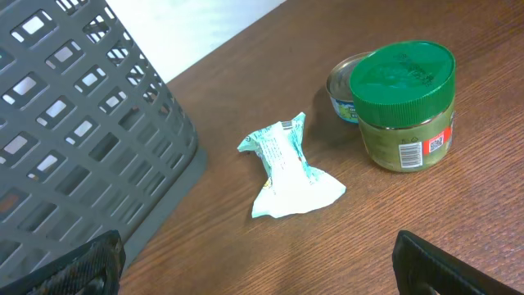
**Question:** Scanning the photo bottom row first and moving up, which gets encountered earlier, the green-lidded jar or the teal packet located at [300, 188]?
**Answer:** the teal packet

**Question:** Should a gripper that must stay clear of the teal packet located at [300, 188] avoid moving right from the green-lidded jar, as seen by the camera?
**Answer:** no

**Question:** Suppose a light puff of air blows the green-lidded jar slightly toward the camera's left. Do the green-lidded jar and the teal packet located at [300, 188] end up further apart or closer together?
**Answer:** closer together

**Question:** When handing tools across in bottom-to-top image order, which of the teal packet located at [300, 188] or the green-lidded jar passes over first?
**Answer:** the teal packet

